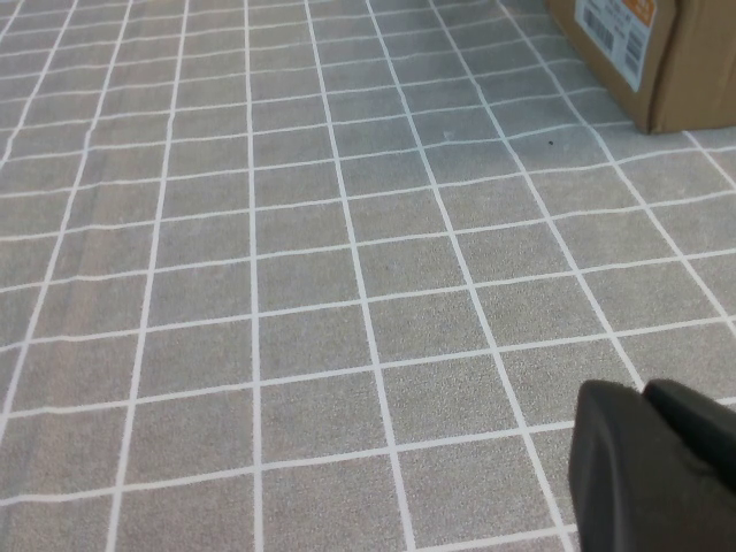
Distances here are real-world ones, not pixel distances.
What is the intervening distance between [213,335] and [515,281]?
0.438 ft

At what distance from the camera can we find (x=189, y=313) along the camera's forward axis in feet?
1.003

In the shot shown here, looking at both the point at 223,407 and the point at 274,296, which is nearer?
the point at 223,407

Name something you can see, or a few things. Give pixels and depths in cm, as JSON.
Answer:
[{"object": "white barcode label", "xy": [610, 29], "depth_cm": 41.1}]

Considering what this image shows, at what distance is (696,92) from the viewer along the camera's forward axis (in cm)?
37.1

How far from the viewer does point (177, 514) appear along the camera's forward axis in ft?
0.769

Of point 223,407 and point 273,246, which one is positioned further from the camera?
point 273,246

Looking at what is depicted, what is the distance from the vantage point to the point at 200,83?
1.530 ft

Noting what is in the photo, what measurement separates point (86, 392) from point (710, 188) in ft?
1.001

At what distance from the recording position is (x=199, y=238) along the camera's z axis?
34.4 cm

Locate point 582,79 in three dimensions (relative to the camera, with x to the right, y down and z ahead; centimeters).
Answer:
(13.6, -13.2, 43.9)

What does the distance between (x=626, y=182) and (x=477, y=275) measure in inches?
4.15

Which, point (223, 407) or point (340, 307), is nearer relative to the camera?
point (223, 407)

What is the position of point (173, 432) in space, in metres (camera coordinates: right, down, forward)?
(-0.071, 0.052, 0.259)

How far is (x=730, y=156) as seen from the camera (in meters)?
0.369

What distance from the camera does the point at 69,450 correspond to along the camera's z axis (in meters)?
0.256

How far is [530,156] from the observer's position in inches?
14.99

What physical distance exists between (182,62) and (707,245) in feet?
1.181
